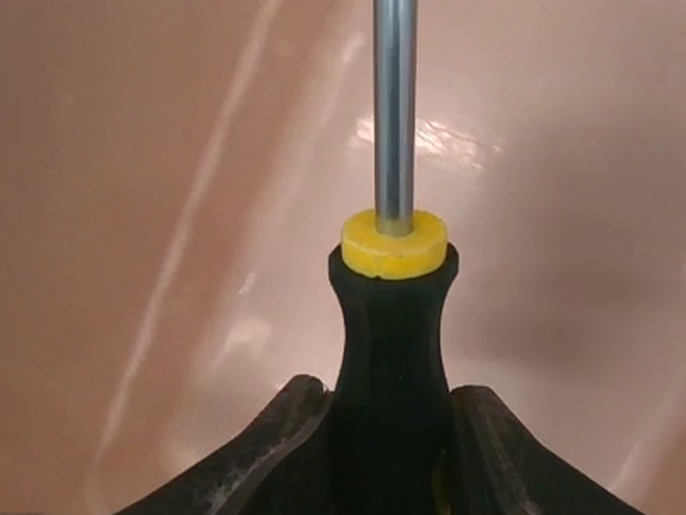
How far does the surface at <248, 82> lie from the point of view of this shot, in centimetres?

22.8 centimetres

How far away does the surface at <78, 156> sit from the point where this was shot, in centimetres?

17.4 centimetres

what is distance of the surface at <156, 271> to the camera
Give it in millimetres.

229 millimetres

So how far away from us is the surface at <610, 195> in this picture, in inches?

9.1 inches

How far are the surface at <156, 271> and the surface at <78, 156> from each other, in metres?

0.061 metres

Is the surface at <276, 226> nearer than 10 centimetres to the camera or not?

No

